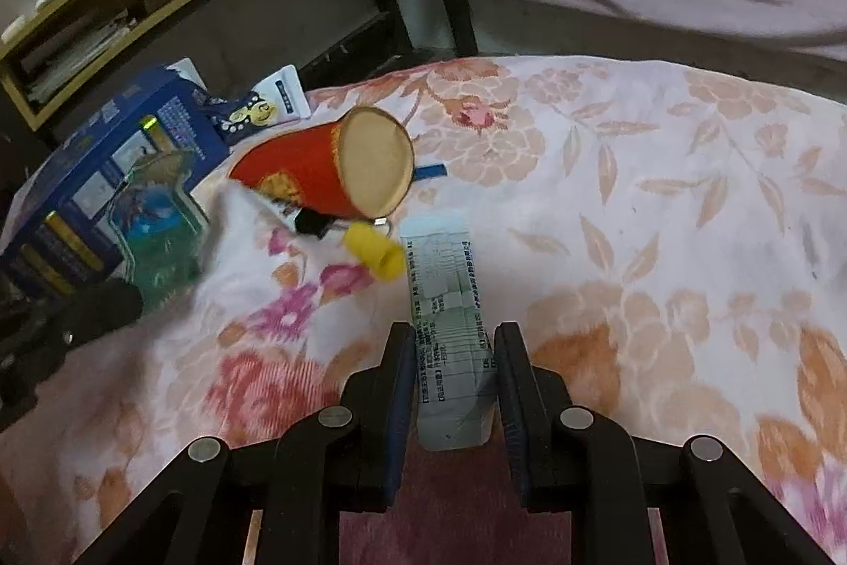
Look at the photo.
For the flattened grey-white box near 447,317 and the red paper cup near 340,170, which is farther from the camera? The red paper cup lies farther out.
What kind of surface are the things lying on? They are lying on a pale cloth printed with flowers and leaves in pink, orange and beige.
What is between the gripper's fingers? A flat, pale strip-shaped item with small dark print is between the fingers.
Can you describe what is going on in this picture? A black two-fingered gripper reaches over a flower-patterned cloth, with a pale printed item between its fingers. To the left are a red cup lying on its side, a small yellow object, a tube and a blue box. A wooden shelf is partly visible in the top left corner.
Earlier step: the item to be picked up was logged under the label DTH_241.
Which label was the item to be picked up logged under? It was logged under the label DTH_241.
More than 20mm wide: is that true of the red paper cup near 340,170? yes
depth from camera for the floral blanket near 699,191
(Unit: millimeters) I'd say 174mm.
